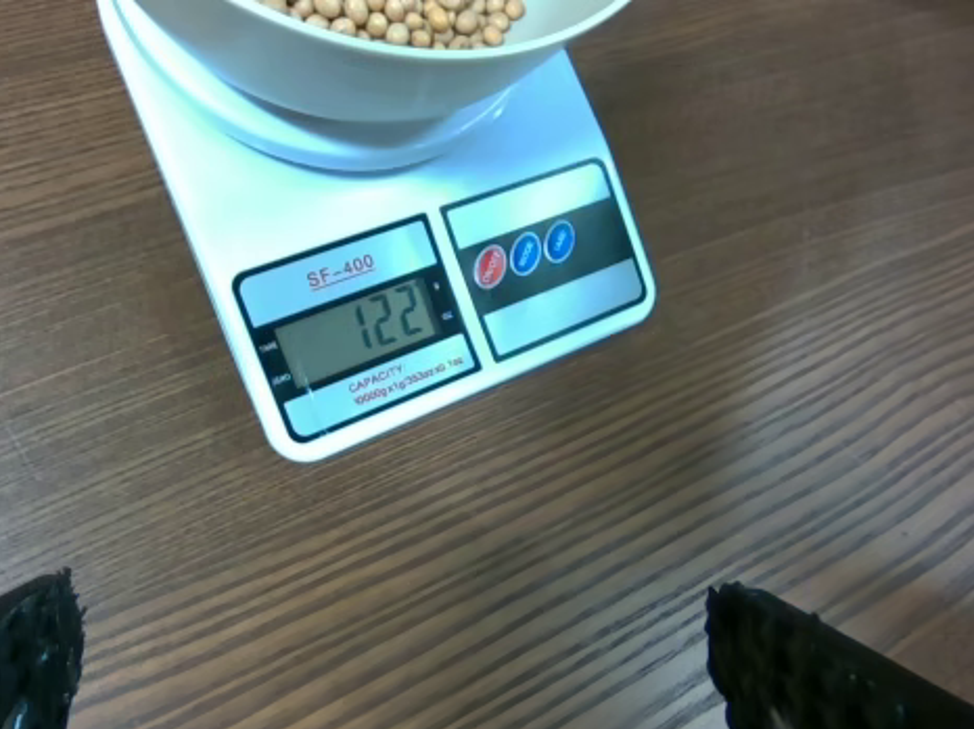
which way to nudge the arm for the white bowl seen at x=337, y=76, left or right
Left
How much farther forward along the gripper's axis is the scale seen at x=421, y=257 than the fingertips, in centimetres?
14.7 centimetres
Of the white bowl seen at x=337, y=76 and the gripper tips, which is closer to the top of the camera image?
The white bowl seen at x=337, y=76
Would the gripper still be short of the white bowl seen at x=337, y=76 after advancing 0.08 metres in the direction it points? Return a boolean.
True
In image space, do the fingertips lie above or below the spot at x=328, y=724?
Above
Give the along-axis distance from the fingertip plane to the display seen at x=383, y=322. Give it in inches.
5.3 inches
